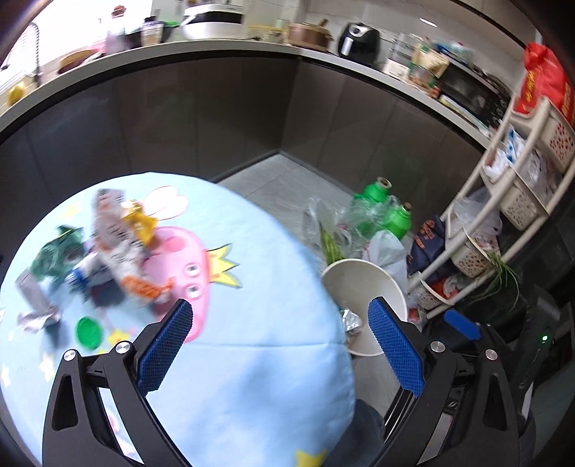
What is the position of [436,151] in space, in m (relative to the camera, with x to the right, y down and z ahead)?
(0.768, -0.450, 0.839)

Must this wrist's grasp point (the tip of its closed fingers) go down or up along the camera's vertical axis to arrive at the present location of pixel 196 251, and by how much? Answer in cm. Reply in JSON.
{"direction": "up", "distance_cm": 2.2}

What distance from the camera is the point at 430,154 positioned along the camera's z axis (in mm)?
870

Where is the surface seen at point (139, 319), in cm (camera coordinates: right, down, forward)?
(-15.6, 8.6, 19.3)

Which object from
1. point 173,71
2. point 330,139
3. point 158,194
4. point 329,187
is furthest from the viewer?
point 329,187

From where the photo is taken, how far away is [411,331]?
0.08m

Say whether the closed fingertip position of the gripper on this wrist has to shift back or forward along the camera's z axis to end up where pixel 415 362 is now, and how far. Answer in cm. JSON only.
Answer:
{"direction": "back", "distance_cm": 7.0}

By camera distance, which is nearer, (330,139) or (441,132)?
(441,132)

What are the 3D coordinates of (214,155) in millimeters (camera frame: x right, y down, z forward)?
(-350, -439, 1035)

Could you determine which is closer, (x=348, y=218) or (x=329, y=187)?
(x=348, y=218)

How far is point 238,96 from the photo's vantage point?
88.0 centimetres

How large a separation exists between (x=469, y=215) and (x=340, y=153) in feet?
2.71

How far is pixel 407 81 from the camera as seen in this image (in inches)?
32.12

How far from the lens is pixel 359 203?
0.92m

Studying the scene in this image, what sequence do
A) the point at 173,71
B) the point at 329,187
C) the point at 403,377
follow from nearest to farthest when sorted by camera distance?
1. the point at 403,377
2. the point at 173,71
3. the point at 329,187

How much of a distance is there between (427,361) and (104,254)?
258 millimetres

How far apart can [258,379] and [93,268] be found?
20.1 centimetres

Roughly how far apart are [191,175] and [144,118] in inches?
16.48

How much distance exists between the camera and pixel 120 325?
0.18 metres

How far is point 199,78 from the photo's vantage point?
0.66 meters

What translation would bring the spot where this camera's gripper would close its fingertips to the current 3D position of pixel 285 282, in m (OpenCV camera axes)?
(0.004, 0.014, 0.126)

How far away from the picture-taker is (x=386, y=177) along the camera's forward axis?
3.665 feet

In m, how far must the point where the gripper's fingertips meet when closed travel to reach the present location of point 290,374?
0.12

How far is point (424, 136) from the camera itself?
839 millimetres

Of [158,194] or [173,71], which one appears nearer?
[158,194]

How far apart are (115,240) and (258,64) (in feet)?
3.50

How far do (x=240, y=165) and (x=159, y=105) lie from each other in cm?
69.2
